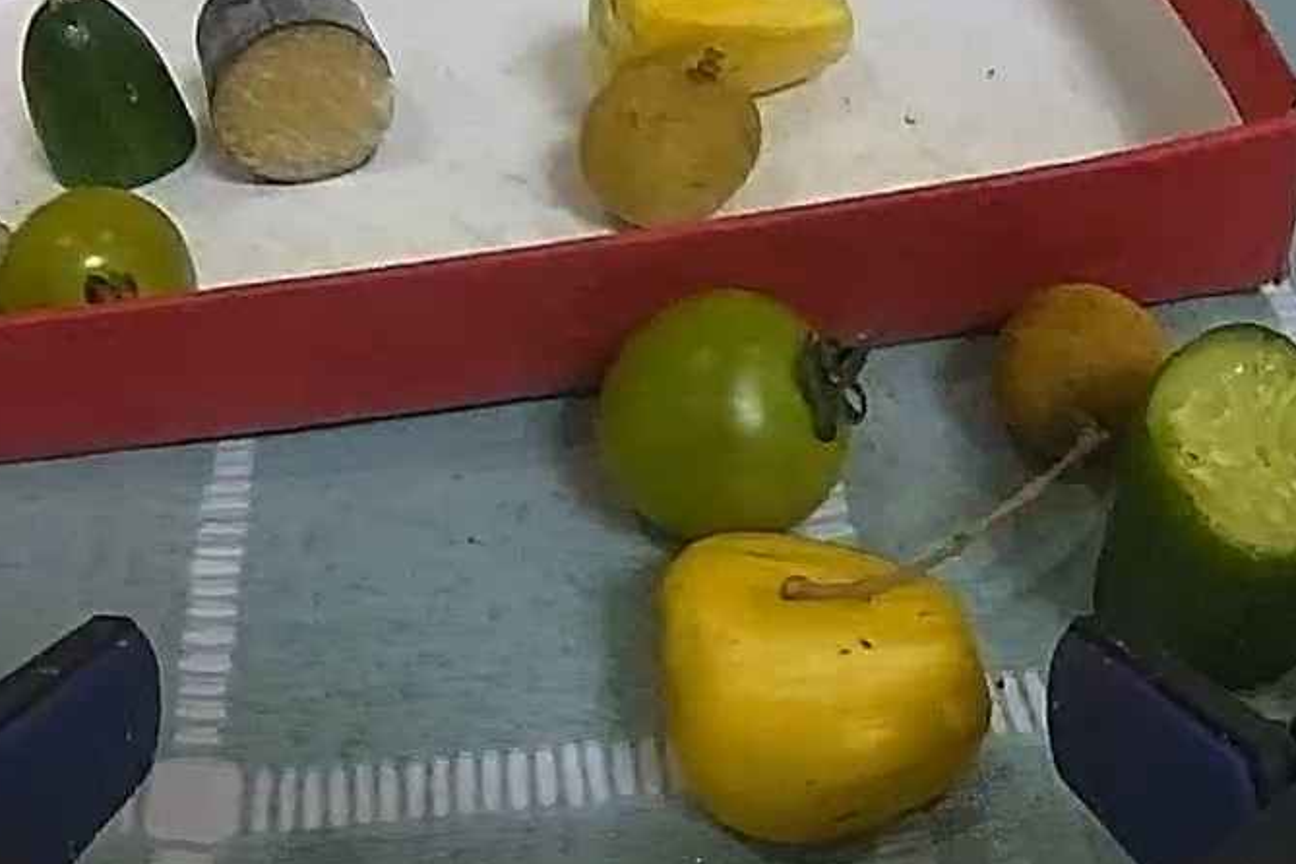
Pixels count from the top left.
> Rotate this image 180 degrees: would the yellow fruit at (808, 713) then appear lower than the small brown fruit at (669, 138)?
No.
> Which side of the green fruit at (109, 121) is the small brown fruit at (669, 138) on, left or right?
Right.
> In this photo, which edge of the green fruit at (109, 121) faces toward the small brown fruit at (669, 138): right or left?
Right.
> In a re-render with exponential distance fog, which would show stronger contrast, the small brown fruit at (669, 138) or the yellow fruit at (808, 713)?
The yellow fruit.
